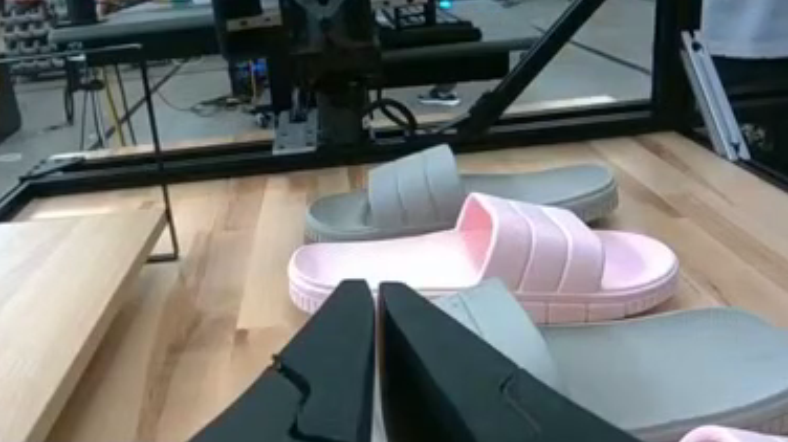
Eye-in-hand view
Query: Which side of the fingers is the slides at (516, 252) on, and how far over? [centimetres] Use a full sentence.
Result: With respect to the gripper tips, the lateral displacement of the slides at (516, 252) is 13.0 cm to the right.
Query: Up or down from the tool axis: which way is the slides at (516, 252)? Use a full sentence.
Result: In the end effector's frame, the vertical direction toward the slides at (516, 252) is down.
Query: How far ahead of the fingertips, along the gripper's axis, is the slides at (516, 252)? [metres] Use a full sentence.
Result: Along the gripper's pointing direction, the slides at (516, 252) lies ahead of the fingertips by 0.332 m.
